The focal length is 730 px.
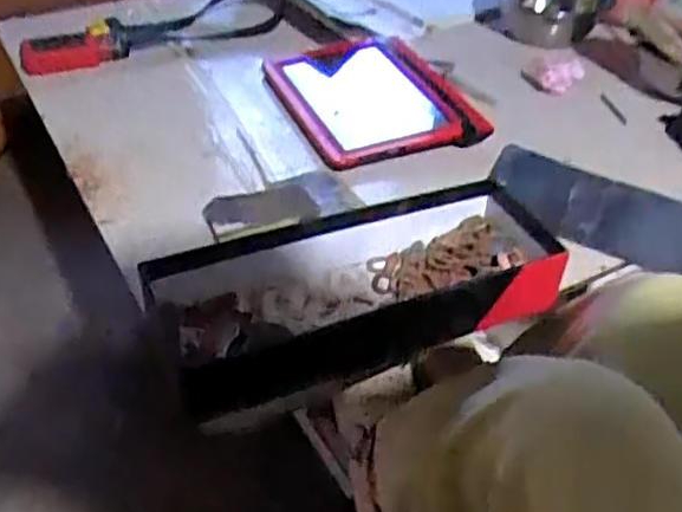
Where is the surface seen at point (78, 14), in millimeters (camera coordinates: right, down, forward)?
(-361, -332, 1006)

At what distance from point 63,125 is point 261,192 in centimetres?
24.4

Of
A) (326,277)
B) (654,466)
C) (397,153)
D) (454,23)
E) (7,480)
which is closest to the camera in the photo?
(654,466)

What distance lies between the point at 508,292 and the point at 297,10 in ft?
1.976

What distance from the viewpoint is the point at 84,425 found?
0.989m

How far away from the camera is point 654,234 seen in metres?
0.760

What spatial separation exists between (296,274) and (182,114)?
0.320m

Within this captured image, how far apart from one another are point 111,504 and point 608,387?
2.427ft

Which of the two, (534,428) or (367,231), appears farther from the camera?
(367,231)

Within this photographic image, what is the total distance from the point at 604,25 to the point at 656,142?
0.194 metres

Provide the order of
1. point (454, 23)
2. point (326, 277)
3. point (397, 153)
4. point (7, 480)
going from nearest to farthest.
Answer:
point (326, 277) < point (397, 153) < point (7, 480) < point (454, 23)

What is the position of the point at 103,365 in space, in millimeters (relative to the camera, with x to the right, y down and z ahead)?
(-329, 152, 1012)

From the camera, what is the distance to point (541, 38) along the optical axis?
102.7cm

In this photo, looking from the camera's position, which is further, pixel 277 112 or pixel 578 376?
pixel 277 112

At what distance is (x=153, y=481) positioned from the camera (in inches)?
38.39

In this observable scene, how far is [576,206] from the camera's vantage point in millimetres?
769

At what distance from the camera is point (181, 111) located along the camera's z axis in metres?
0.854

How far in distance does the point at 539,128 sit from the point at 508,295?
411 millimetres

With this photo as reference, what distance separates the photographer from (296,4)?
1045 mm

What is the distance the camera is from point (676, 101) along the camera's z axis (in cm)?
92.0

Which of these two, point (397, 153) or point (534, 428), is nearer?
point (534, 428)

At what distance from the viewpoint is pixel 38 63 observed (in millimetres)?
945

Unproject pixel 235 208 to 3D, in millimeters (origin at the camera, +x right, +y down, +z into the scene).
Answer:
(-109, -49, 753)
